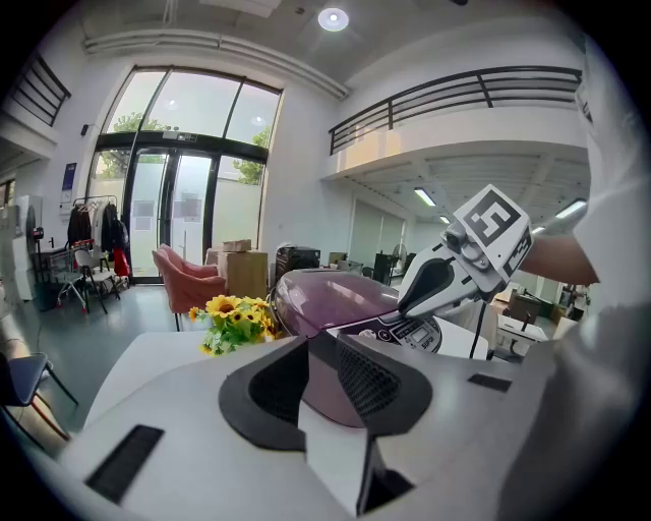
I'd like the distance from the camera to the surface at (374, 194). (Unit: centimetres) 448 cm.
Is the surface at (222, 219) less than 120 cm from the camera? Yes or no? No.
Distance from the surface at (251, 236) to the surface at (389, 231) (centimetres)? 472 cm.
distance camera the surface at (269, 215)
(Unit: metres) 2.82 m.
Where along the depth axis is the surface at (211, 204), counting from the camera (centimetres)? 235 cm.
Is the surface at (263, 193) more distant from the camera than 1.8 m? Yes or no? Yes.
